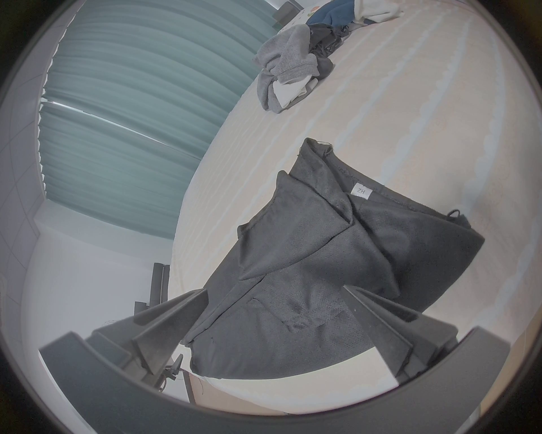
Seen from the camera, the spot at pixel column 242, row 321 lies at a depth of 19.1 cm.
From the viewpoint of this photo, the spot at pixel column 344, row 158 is 15.8 cm away.
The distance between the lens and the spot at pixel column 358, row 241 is 10.7 cm.
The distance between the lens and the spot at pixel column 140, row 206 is 158.9 cm.
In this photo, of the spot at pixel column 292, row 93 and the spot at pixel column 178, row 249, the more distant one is the spot at pixel column 178, row 249.
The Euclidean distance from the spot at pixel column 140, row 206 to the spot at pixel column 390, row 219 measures 241.6 cm.
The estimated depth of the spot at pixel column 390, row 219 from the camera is 10.1 cm.
